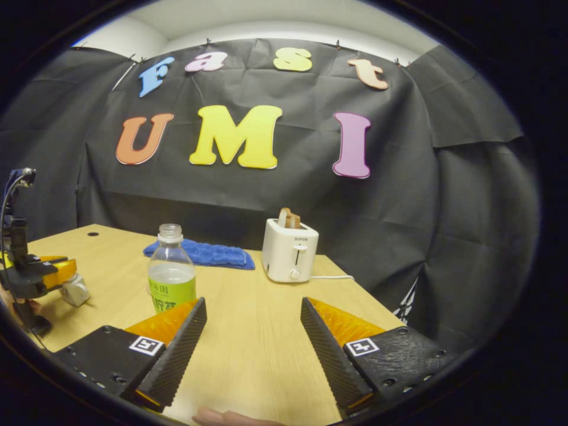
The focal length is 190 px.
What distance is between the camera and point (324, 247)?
2.404ft

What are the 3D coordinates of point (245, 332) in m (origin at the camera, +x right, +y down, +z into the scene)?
(-0.059, 0.235, 0.266)

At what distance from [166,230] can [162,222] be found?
64.1 cm

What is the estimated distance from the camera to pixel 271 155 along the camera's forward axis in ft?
2.275

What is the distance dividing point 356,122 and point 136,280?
946 mm

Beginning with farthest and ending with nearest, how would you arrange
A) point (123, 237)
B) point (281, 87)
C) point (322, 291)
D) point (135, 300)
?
point (281, 87), point (123, 237), point (322, 291), point (135, 300)

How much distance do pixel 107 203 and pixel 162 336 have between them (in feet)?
3.485

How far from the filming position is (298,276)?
481 mm

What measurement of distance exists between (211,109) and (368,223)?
854 mm

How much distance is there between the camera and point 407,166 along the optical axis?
0.650m

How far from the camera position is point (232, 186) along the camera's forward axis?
0.701 meters

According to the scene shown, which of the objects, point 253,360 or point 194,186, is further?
point 194,186

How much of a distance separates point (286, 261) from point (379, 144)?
0.623 meters

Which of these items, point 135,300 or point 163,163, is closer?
point 135,300

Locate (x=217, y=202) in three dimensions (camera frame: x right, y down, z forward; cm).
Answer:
(-25.4, -4.6, 70.0)

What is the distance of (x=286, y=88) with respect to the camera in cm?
68.8

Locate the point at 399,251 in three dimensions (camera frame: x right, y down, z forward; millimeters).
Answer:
(488, 175, 677)

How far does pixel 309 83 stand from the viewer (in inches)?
26.93

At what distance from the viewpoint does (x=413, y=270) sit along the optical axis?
67.0 cm

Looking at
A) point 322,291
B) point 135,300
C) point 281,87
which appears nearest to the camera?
point 135,300

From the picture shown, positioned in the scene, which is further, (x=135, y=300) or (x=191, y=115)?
(x=191, y=115)

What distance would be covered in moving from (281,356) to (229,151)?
74.6 centimetres

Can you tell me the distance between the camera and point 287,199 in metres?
0.701
